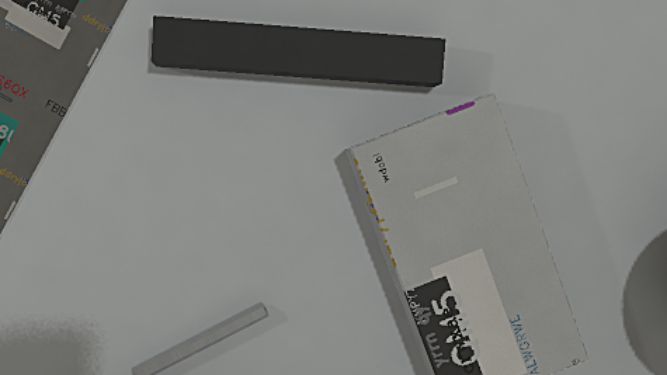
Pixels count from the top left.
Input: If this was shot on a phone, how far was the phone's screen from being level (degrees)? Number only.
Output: 7
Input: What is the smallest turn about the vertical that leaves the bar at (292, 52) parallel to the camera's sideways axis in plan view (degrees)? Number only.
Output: 4
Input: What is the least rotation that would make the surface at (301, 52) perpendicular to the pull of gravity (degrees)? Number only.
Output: 0
